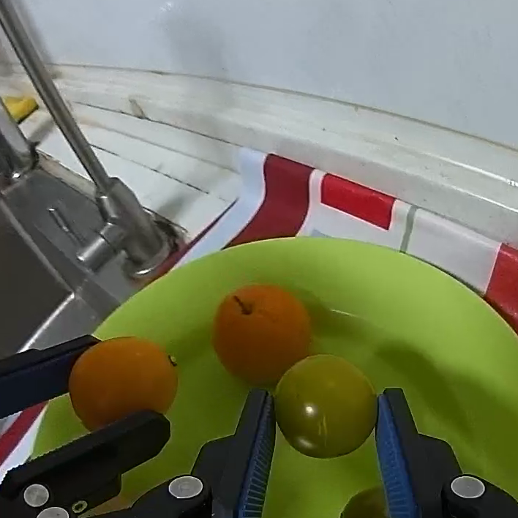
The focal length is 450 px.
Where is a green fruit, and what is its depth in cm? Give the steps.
Location: (324, 405)
Edge pixels: (325, 354), (325, 458)
Size in the image = 458 - 354 = 104 px
Actual size ~ 2.8 cm
Depth = focal length * actual size / size in the image = 450 * 2.8 / 104 = 12.1 cm
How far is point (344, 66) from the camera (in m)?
0.19
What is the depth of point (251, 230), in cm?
25.1
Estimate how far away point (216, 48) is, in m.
0.23
